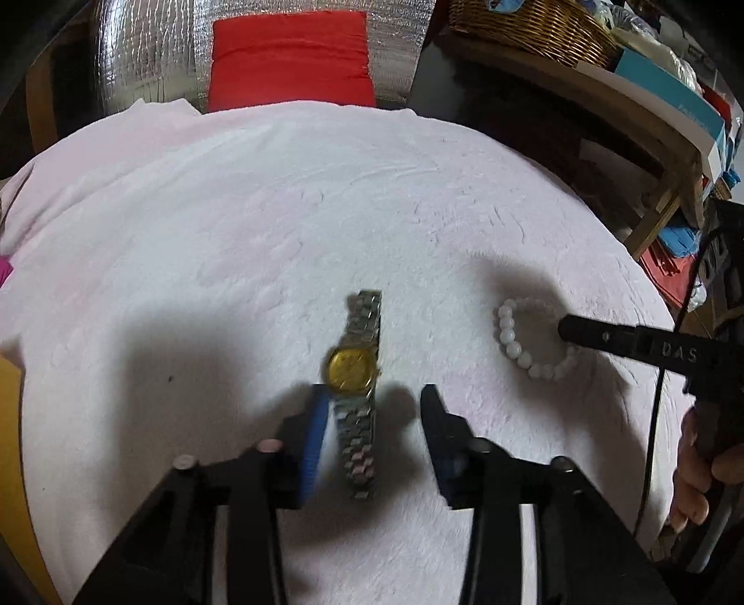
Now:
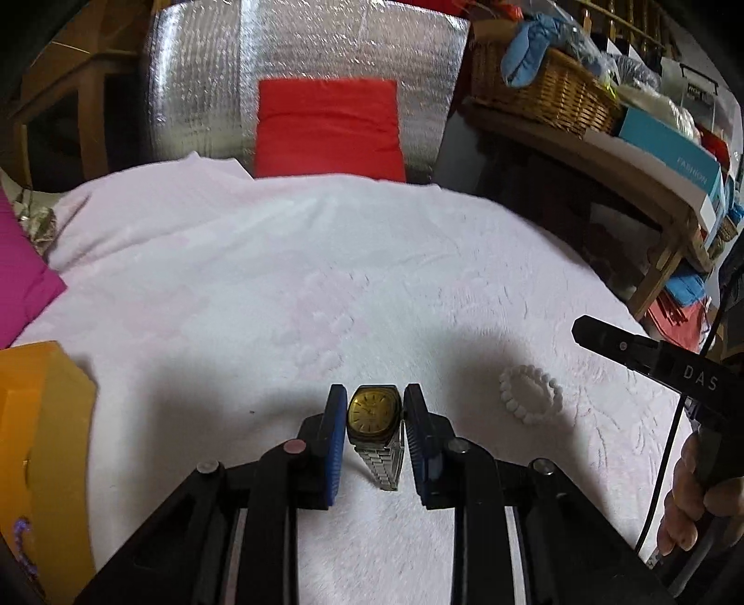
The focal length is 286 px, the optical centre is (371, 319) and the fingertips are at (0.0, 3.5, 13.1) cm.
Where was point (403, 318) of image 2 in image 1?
[369, 238]
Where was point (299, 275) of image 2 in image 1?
[244, 196]
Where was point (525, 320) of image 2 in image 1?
[523, 244]
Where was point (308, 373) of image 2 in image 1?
[238, 317]
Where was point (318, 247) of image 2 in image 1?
[270, 166]
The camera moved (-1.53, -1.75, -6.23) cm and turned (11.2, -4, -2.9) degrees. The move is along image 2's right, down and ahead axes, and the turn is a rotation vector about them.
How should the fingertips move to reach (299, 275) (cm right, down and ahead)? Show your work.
Same point in image 1: (244, 196)
Lens distortion: too large to triangulate
Depth ≈ 29.5 cm
Right of the camera ≈ -7.6 cm
Down from the camera ≈ -4.6 cm
From the fingertips = (right, down, depth) - fingertips = (-7.6, -4.6, 29.5) - (0.0, 3.5, 13.1) = (-7.6, -8.1, 16.4) cm
If I closed now, would that point be between the fingertips? no
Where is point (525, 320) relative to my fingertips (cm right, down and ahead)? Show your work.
Same point in image 1: (523, 244)
Lens distortion: large, but it has little effect on this depth
Corrected for the turn = (523, 244) rotated by (-11.2, 4, 2.9) degrees = (547, 308)
Shift in x = 547 - 525 = 22 px
Pixels from centre = 547 - 371 = 176 px
Depth = (focal length * move right - pixels from centre * move ahead) / shift = (286 * (-1.53) - 176 * (-6.23)) / 22 = (-437.58 - (-1096.48)) / 22 = 658.9 / 22 = 29.9 cm
Right of the camera ≈ 18.0 cm
Down from the camera ≈ 0.1 cm
From the fingertips = (right, down, depth) - fingertips = (18.0, 0.1, 29.9) - (0.0, 3.5, 13.1) = (18.0, -3.4, 16.8) cm
If I closed now, would that point be between the fingertips? no
